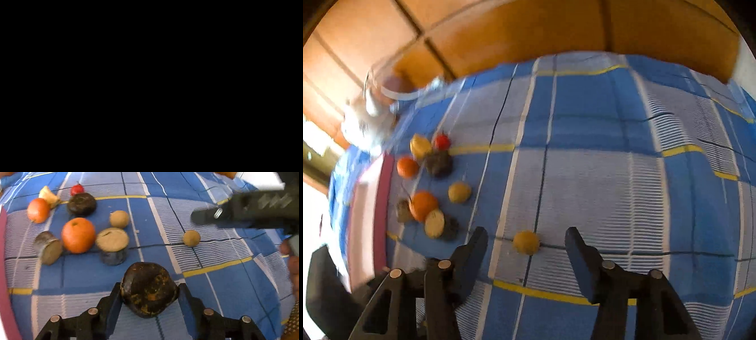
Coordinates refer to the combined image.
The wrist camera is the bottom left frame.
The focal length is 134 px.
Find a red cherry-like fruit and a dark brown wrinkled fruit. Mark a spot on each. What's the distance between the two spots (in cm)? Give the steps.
Red cherry-like fruit: pixel (77, 189), depth ≈ 18.2 cm
Dark brown wrinkled fruit: pixel (148, 291), depth ≈ 10.2 cm
Offset across the image ≈ 18.2 cm
Depth offset = 18.2 - 10.2 = 8.0 cm
Distance = sqrt(offset across the image^2 + depth offset^2) = sqrt(18.2^2 + 8.0^2) = 19.9 cm
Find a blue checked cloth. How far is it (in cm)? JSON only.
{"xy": [195, 191], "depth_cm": 28.8}
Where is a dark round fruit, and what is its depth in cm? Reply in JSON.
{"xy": [82, 203], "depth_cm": 16.3}
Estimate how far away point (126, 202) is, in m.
0.210
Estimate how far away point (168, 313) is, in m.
0.126
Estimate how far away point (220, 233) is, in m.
0.219
